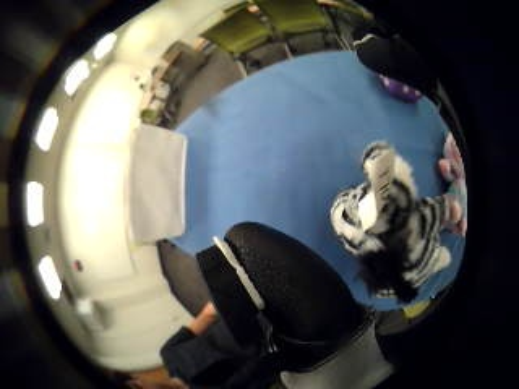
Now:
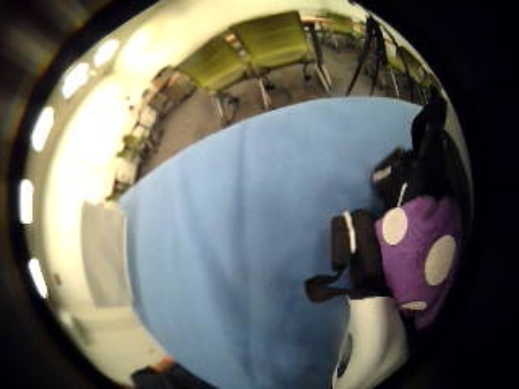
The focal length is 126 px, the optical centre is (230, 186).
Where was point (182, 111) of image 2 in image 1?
[199, 79]
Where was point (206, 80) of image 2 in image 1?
[233, 43]
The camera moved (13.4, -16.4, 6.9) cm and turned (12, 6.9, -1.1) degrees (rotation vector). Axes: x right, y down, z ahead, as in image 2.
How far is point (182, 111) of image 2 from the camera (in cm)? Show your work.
Match in image 1: (199, 79)
Lens distortion: too large to triangulate
Depth by eye ≈ 219.9 cm
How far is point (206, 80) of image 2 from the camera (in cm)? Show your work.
Match in image 1: (233, 43)
Lens distortion: too large to triangulate
Depth by eye ≈ 88.7 cm
